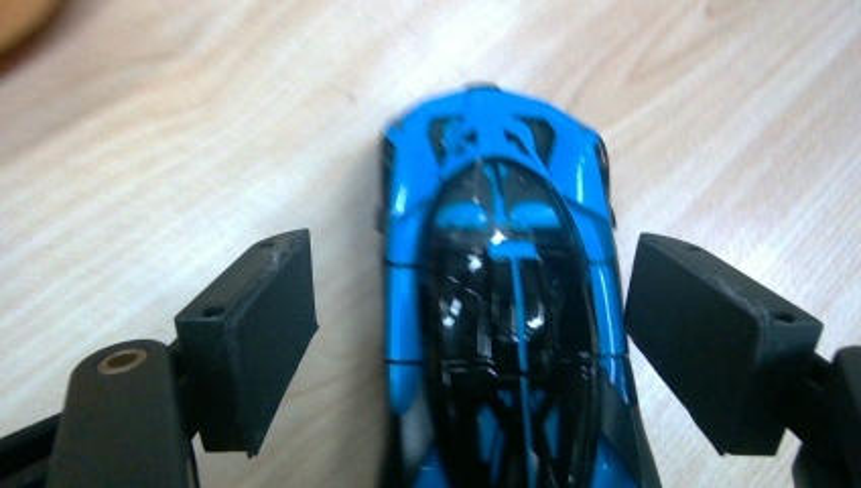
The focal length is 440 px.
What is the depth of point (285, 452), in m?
0.12
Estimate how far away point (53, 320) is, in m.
0.13
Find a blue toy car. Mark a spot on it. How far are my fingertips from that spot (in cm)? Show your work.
Where the fingertips would meet: pixel (468, 273), depth ~ 11.4 cm
Blue toy car: pixel (512, 391), depth ~ 10.1 cm
Ahead = object depth - fingertip depth = 10.1 - 11.4 = -1.3 cm
Right of the fingertips ~ 0.9 cm
Down from the fingertips ~ 2.6 cm
Total distance = sqrt(ahead**2 + right**2 + down**2) = sqrt((-1.3)**2 + 0.9**2 + 2.6**2) = 3.0 cm
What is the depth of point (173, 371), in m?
0.06
